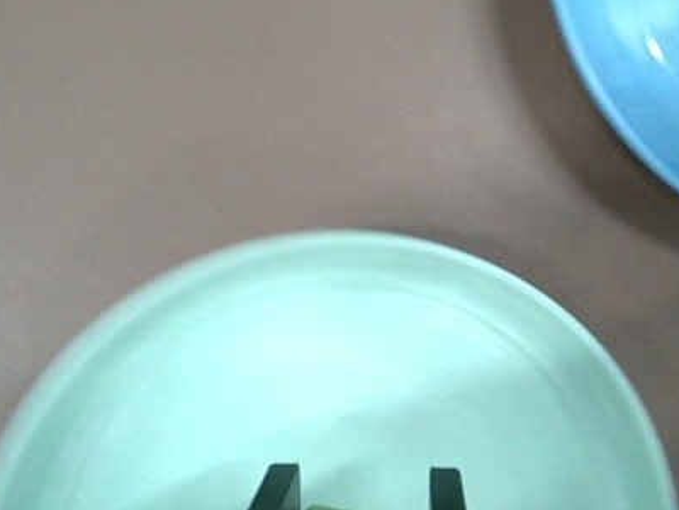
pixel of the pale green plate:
<313, 354>
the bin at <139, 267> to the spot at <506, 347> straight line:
No bin visible
